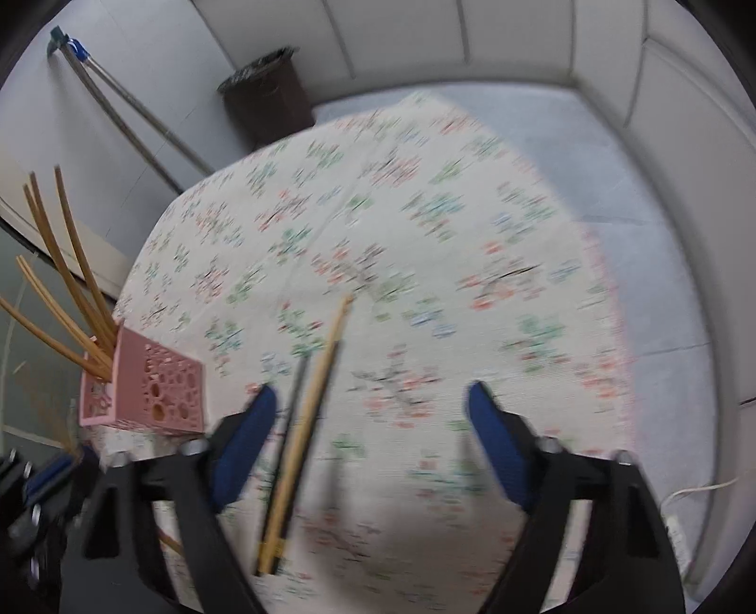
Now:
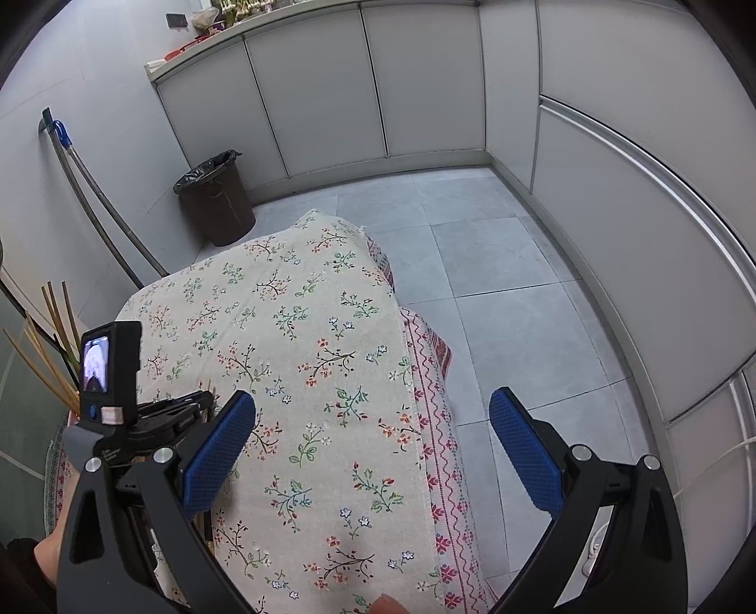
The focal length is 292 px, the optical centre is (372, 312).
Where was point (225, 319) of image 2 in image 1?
[320, 212]
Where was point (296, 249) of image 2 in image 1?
[418, 126]
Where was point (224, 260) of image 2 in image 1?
[307, 140]
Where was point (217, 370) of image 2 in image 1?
[313, 286]
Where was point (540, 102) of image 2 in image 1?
[644, 41]
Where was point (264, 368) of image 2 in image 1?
[400, 281]
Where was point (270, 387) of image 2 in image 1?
[411, 312]
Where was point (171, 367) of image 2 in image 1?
[234, 284]
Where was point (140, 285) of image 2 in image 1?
[181, 189]
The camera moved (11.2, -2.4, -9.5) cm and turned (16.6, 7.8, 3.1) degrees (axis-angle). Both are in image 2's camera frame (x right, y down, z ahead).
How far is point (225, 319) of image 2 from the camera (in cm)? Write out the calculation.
In image 1: (320, 212)
Lens distortion: too large to triangulate
Depth ~ 36.1 cm
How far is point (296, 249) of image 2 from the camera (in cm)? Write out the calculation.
In image 1: (418, 126)
Lens distortion: too large to triangulate
Depth ~ 41.3 cm
